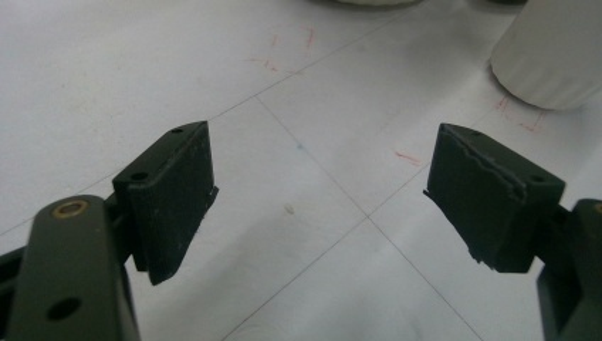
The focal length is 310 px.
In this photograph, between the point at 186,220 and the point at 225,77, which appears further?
the point at 225,77

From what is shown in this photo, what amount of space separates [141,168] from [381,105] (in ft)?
0.46

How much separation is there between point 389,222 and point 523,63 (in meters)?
0.12

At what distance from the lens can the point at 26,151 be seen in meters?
0.15

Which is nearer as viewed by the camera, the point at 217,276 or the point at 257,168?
the point at 217,276

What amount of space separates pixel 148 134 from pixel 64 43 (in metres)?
0.09

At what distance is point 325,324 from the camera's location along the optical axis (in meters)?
0.12

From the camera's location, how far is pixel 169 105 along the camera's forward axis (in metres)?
0.17

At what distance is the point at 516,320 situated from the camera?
0.13 m

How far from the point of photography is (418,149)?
6.64 inches

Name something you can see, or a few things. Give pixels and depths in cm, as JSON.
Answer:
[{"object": "cup", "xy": [554, 49], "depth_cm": 15.6}]

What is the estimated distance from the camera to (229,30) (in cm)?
20.3

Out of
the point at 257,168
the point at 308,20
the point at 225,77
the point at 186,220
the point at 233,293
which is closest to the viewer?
the point at 186,220

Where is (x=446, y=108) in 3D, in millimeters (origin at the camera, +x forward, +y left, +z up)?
(184, -87, 37)

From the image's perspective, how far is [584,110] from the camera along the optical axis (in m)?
0.19

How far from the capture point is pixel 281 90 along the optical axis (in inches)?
7.13

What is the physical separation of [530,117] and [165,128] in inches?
8.38

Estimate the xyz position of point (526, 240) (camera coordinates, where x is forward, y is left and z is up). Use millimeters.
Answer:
(72, -53, -17)
